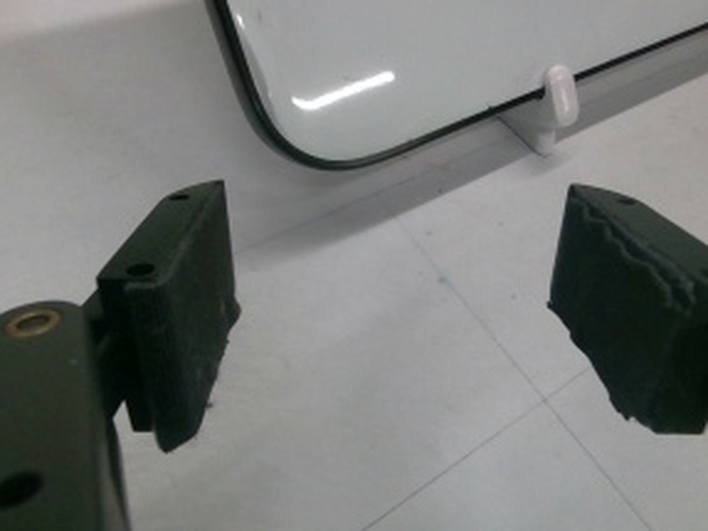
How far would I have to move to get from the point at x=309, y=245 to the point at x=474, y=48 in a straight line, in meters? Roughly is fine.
0.09
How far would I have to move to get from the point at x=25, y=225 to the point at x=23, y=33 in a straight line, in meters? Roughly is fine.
0.11
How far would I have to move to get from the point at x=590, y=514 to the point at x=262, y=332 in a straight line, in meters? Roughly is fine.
0.11
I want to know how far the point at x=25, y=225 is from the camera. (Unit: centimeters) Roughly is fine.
18
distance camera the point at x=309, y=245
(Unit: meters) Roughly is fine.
0.18
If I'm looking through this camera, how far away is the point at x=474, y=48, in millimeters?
183
